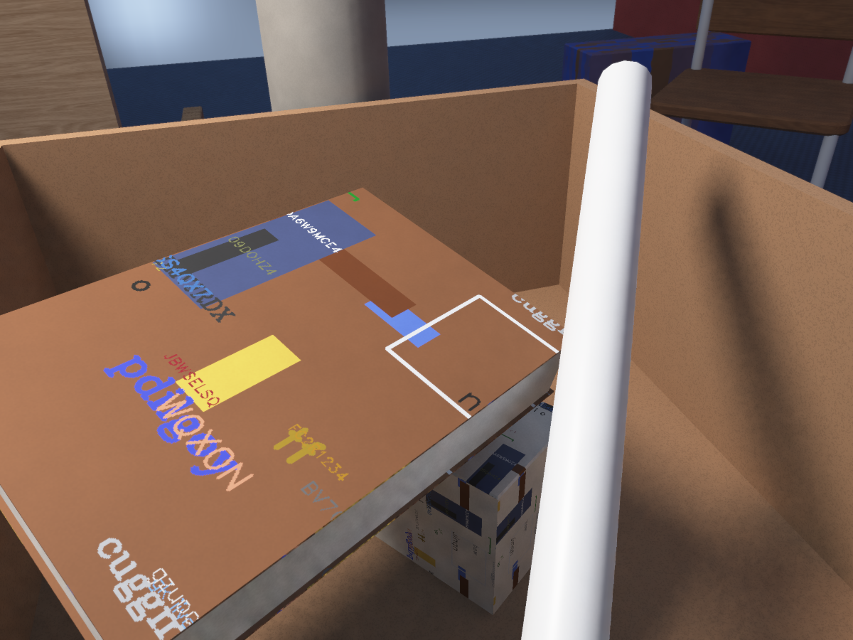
In this image, the depth of the spot at pixel (678,414) is roughly 43.4 cm.
From the viewpoint of this photo, the spot at pixel (505,172) is 50.9 cm away.
The photo places the spot at pixel (506,83) at a depth of 368.8 cm.
The vector from the spot at pixel (678,414) to the spot at pixel (506,83) has a length of 353.3 cm.
